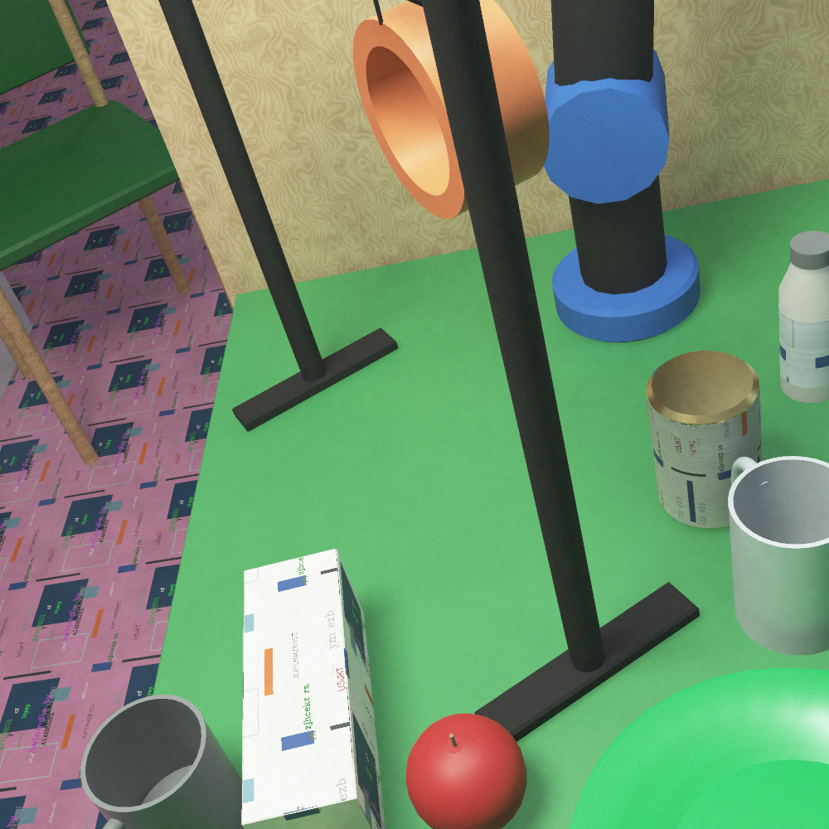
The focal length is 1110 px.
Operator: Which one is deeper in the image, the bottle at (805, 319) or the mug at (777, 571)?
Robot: The bottle sits farther back.
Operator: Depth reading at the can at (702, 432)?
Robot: Close to 721 mm.
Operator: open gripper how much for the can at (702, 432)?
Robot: Maybe 72 mm.
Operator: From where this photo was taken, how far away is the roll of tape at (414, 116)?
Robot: It's 575 mm away.
